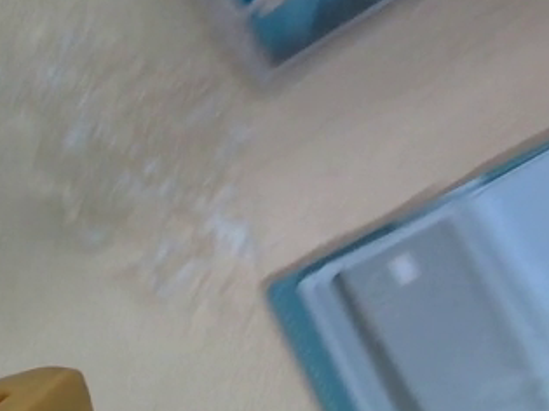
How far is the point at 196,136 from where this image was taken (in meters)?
0.284

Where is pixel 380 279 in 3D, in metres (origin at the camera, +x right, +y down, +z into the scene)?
(0.042, 0.029, 0.268)

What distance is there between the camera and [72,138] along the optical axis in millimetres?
282

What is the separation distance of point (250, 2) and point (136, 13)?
6.0 cm

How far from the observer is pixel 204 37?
0.293 metres

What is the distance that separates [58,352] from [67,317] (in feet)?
0.041

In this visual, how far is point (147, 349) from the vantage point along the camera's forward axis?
0.267 metres

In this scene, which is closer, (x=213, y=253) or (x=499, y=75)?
(x=213, y=253)

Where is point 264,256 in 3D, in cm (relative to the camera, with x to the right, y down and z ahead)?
(-0.3, 2.0, 27.5)

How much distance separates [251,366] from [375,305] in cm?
5.2

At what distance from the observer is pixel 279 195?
11.04 inches

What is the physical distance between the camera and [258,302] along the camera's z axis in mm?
272

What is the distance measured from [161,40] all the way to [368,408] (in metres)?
0.171

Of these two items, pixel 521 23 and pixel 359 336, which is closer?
pixel 359 336

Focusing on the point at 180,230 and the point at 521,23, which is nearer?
the point at 180,230

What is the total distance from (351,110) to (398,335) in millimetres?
95

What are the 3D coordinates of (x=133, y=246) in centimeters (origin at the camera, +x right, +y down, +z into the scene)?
(-5.3, 1.5, 27.5)

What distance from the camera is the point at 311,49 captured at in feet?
0.942

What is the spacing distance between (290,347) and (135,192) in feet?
0.281

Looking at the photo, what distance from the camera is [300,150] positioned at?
0.933 ft

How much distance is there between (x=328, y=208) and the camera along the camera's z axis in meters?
0.280
